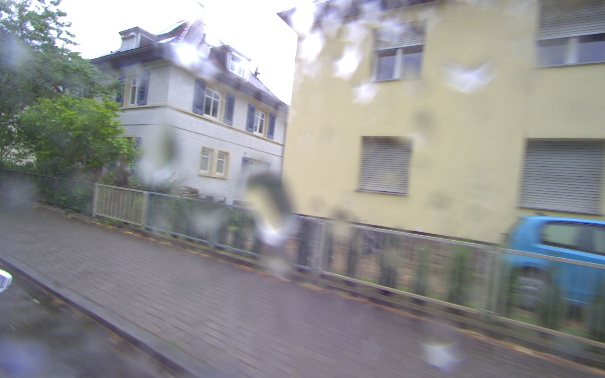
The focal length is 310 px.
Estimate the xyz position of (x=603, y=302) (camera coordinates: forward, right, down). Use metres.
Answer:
(3.41, 3.29, 1.11)

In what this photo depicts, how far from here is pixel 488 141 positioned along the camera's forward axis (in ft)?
23.8

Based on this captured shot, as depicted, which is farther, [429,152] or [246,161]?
[246,161]

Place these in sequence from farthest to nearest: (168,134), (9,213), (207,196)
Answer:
(207,196), (168,134), (9,213)

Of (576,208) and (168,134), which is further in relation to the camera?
(168,134)

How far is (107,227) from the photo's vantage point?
7697 mm

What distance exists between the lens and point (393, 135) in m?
8.32

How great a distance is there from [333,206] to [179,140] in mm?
8516

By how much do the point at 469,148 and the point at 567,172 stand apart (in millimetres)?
1991

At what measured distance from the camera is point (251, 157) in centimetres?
1813

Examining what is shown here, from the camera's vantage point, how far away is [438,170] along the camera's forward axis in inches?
306

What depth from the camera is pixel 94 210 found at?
330 inches

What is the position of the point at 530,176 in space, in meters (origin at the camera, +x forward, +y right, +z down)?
(7.07, 5.15, -0.46)

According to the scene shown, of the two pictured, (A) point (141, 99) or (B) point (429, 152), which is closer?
(B) point (429, 152)

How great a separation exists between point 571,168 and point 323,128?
5999 millimetres

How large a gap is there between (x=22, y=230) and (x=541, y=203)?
37.2 feet

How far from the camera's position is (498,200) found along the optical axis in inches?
281

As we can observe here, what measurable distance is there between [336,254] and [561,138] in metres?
5.45

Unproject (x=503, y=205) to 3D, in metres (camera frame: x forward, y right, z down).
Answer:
(7.08, 4.55, 0.18)

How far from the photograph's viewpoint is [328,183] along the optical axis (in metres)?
9.22

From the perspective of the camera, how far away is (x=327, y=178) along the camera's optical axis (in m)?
9.25

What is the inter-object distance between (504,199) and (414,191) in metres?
1.97

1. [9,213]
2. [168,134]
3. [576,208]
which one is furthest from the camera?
[168,134]
